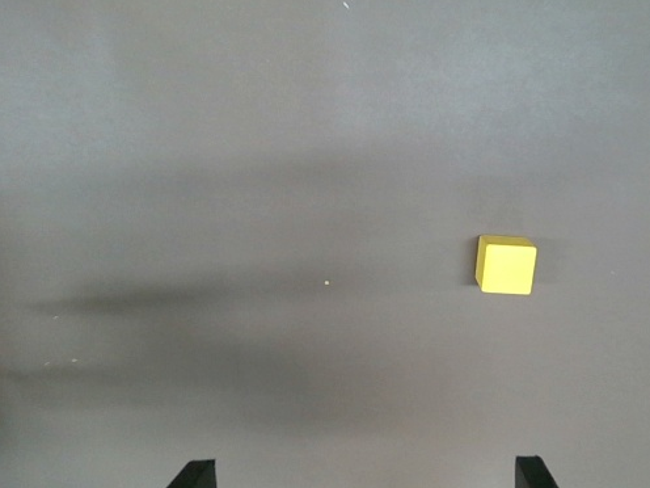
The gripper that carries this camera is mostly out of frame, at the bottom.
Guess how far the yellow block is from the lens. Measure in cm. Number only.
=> 49.5
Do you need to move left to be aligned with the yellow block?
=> No.
